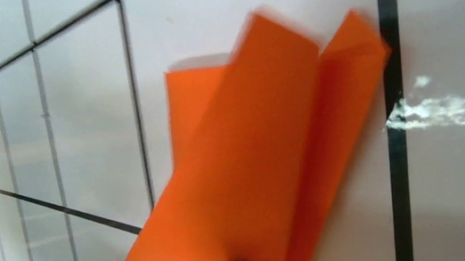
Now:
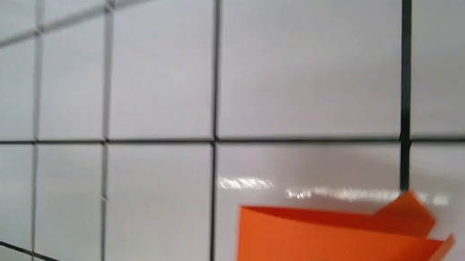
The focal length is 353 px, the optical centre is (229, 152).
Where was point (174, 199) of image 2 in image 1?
[98, 95]
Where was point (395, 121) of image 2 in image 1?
out of view
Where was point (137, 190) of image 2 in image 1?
[68, 95]
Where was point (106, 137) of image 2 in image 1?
[33, 41]
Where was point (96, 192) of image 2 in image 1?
[40, 112]
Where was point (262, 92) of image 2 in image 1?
out of view
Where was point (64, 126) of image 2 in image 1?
[3, 43]
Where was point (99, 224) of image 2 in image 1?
[50, 148]
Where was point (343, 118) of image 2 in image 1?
out of view
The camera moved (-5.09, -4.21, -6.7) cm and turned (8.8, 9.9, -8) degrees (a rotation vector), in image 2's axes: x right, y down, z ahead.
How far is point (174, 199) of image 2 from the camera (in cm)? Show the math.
Same point in image 1: (98, 95)
Lens distortion: small
Without the rotation = (98, 95) rotated by (-8.8, -9.9, 8) degrees = (33, 124)
Shift in x = 33 - 174 = -141 px
Pixels from centre = 33 - 229 = -196 px
Depth = (focal length · move right - pixels from centre · move ahead) / shift = (353 · (-5.09) - (-196) · (-6.7)) / (-141) = (-1796.77 - 1313.2) / (-141) = -3109.97 / (-141) = 22.1 cm
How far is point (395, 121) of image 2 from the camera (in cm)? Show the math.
Same point in image 1: out of view, so can't triangulate
Depth ≈ 15.0 cm
